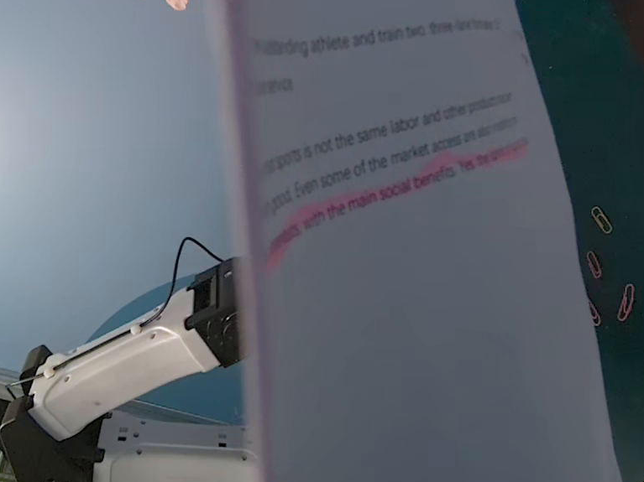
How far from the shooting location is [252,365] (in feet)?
0.289

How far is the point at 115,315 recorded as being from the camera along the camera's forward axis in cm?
88.9

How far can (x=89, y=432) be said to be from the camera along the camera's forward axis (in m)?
0.565

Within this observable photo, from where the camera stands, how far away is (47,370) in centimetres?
53.6

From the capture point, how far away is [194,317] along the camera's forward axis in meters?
0.491

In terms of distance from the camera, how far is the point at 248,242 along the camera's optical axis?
0.297ft

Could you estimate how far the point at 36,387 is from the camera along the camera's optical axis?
532 millimetres

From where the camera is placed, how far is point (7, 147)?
74.9 cm

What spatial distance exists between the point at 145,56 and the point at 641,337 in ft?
2.059

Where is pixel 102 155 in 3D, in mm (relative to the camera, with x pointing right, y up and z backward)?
(-316, 116, -777)

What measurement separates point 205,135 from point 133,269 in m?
0.233

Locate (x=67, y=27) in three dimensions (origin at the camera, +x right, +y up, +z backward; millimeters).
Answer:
(-334, 262, -698)

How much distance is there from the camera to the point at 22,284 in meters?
0.838

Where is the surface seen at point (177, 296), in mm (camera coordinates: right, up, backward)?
(-135, -46, -517)

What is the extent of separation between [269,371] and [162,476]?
56.0 centimetres

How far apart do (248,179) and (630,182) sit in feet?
1.646
